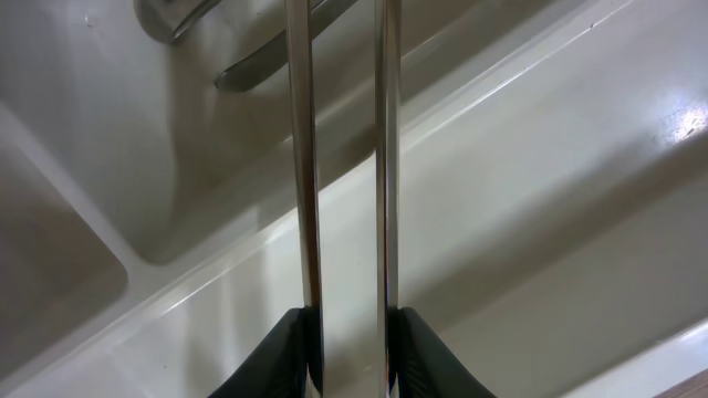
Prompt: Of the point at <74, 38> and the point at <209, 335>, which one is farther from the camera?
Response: point at <209, 335>

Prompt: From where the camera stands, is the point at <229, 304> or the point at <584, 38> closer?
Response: point at <584, 38>

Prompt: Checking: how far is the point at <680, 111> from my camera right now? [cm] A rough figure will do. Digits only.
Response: 14

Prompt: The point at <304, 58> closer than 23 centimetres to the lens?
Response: yep

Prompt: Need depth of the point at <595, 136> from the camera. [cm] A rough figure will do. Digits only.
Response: 14

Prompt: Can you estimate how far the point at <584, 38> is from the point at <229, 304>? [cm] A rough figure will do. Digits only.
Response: 17

